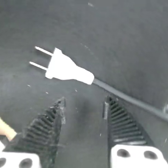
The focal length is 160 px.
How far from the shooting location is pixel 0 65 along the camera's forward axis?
0.129m

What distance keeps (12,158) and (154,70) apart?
0.446 feet

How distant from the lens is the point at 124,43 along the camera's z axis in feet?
0.449

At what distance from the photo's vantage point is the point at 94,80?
0.482 ft

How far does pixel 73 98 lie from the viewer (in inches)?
5.95

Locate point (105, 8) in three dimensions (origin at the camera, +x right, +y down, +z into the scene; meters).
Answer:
(0.017, -0.059, 0.124)

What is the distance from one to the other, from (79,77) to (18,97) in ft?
0.189

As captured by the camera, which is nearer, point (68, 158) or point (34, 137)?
point (34, 137)

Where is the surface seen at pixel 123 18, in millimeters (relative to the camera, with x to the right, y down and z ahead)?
(32, -53, 129)

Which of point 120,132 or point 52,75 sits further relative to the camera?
point 52,75

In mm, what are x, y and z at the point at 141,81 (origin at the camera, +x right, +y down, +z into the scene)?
(56, -2, 155)

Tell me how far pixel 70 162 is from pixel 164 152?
4.63 inches

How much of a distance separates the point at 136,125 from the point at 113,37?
7.4 cm

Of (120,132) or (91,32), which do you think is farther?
(91,32)

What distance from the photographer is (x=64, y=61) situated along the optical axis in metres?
0.135

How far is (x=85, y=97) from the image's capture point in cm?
15.3

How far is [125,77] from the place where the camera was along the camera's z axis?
0.151 metres

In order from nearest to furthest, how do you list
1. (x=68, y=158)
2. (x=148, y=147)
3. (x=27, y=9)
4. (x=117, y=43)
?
(x=148, y=147) → (x=27, y=9) → (x=117, y=43) → (x=68, y=158)

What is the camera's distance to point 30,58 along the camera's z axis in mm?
130

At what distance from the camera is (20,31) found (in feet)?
0.396

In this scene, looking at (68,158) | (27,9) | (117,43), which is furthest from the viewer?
(68,158)

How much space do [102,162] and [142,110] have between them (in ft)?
0.263

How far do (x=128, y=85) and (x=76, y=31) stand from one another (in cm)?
7.1
